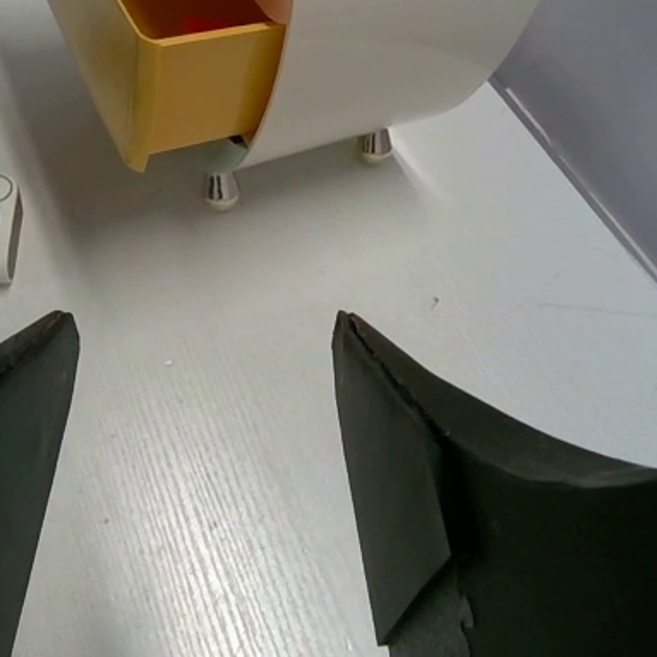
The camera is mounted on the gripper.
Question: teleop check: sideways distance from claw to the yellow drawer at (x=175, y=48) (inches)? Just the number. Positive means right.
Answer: -0.7

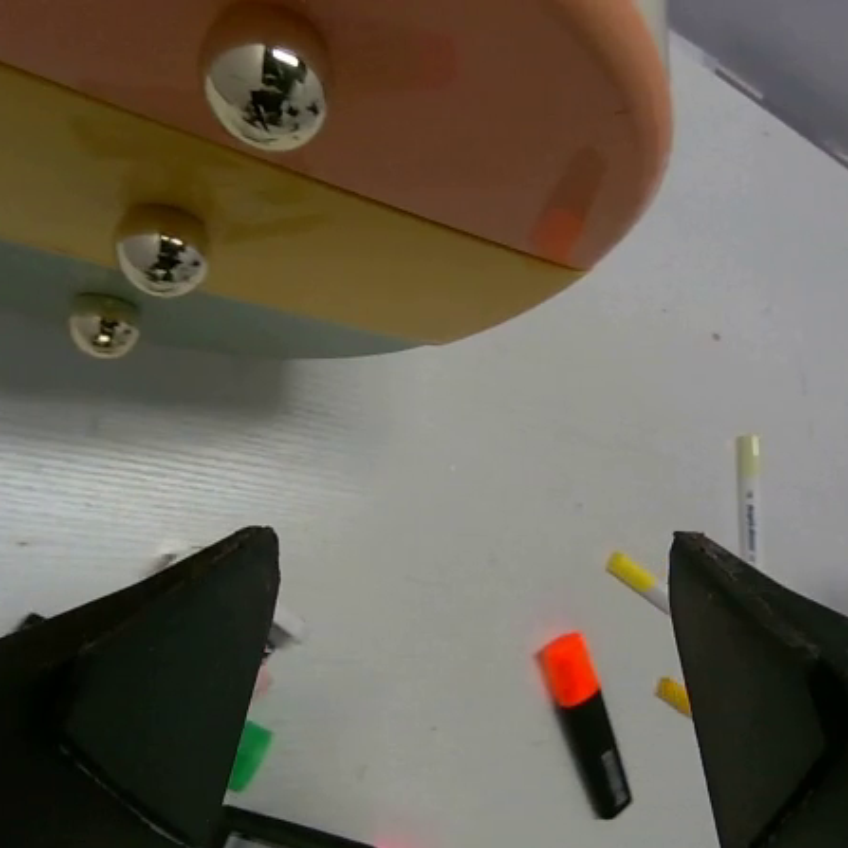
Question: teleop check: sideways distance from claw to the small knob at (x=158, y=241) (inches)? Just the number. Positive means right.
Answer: -3.0

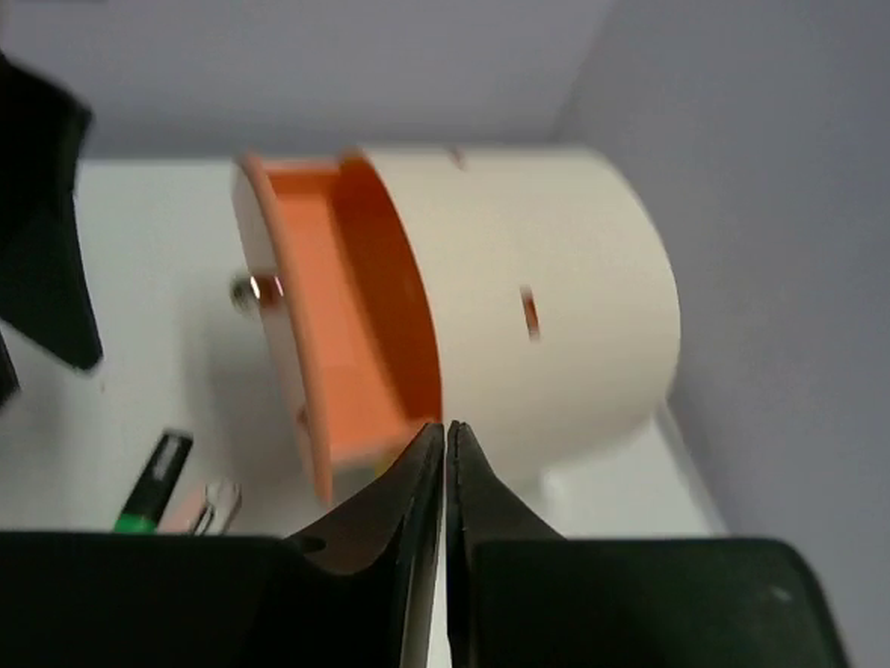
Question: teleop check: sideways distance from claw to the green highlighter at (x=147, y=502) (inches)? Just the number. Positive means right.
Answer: -8.9

